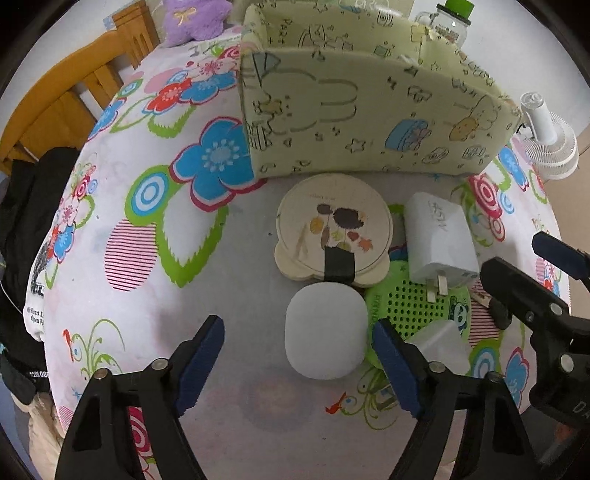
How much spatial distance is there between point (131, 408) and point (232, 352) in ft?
0.342

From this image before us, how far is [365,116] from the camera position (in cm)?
10.0

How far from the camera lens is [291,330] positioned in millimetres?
116

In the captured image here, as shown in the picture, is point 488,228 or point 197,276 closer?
point 197,276

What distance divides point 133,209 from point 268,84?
0.470ft

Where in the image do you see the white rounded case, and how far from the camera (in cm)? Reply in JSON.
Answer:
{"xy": [325, 329], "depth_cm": 11.3}

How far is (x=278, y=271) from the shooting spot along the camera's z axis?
139 mm

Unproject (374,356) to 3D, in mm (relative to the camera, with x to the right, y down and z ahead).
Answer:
(47, 60, 122)

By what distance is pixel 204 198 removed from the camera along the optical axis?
0.491ft

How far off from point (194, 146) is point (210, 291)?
0.124 metres

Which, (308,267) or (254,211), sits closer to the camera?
(308,267)

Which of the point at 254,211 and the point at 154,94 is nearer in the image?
the point at 254,211

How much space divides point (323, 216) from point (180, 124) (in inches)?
6.63

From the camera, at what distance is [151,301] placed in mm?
130

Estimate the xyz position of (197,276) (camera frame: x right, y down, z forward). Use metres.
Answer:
(-0.064, 0.012, 0.136)

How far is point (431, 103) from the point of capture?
85 millimetres

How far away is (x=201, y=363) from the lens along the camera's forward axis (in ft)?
0.255

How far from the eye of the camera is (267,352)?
0.415ft
